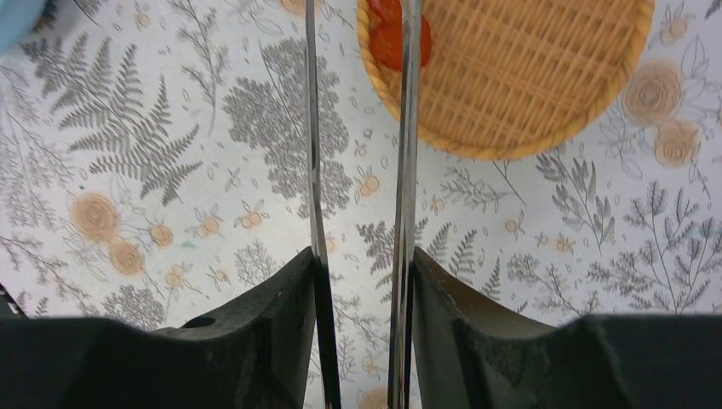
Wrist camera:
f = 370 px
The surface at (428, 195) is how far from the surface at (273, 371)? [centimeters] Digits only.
21.4

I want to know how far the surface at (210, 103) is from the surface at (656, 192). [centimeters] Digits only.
33.2

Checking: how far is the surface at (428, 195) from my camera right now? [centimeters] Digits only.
27.5

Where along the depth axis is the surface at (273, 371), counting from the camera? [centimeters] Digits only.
7.6

